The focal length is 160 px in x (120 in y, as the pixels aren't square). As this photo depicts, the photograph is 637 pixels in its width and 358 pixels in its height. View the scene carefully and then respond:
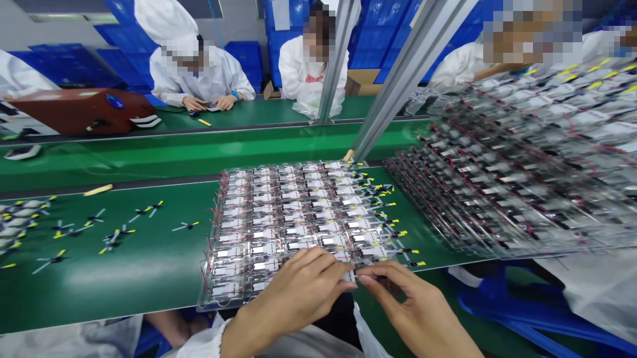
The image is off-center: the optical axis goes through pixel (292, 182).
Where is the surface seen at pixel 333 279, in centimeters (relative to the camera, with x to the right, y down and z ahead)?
(4.9, 15.3, 18.6)

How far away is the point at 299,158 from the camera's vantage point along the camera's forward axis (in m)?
0.961

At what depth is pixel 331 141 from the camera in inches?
38.39

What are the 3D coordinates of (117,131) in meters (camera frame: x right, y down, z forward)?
(-0.673, -0.257, 0.602)

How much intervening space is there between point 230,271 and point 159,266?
0.207 metres

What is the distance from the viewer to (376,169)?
49.8 cm

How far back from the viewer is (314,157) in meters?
0.878

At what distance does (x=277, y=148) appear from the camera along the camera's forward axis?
1.160m

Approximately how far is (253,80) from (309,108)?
286.3 centimetres

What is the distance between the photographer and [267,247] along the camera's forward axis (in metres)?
0.262

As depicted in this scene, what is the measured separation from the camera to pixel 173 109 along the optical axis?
785 millimetres

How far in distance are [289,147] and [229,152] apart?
424mm

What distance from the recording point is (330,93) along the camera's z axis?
0.556m

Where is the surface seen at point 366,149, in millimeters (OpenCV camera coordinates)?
(200, -113, 421)

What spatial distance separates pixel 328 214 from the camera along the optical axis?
0.306 metres
